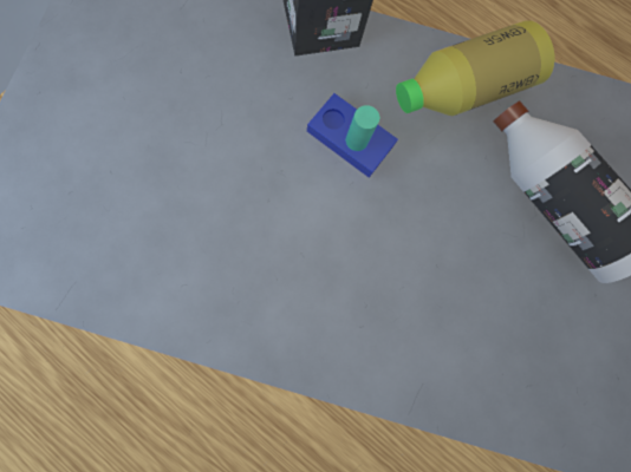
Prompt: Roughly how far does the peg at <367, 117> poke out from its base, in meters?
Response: 0.05 m

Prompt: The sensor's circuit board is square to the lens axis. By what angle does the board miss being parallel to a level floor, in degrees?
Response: 11°

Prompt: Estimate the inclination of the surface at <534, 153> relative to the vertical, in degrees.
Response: 38°

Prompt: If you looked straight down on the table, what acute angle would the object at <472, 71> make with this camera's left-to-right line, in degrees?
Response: 22°

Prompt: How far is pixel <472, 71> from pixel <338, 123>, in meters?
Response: 0.13 m

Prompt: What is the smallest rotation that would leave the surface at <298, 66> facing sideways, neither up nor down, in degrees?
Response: 90°

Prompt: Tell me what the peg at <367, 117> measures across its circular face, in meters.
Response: 0.02 m

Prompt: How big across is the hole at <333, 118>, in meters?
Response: 0.02 m

